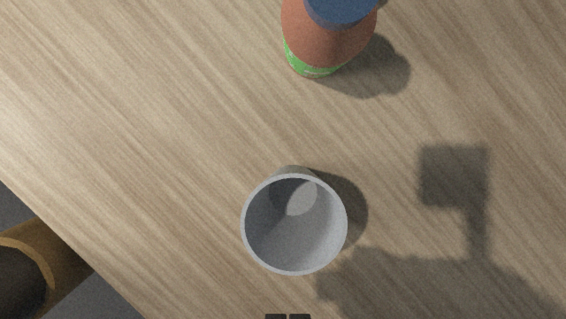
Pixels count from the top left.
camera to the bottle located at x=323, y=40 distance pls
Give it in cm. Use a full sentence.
The camera sees the bottle located at x=323, y=40 at a depth of 15 centimetres.
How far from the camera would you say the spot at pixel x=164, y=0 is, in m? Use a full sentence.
From the viewpoint of this photo, the spot at pixel x=164, y=0 is 0.27 metres away.
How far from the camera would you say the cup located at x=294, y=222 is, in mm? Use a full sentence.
Looking through the camera, the cup located at x=294, y=222 is about 285 millimetres away.
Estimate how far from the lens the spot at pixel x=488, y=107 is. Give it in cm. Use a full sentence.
The range from the camera to the spot at pixel x=488, y=107 is 28 centimetres.
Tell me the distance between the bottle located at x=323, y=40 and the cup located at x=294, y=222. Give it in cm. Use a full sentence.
Measured point to point, the bottle located at x=323, y=40 and the cup located at x=294, y=222 are 17 centimetres apart.
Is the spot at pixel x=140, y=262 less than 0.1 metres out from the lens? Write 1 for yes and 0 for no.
0
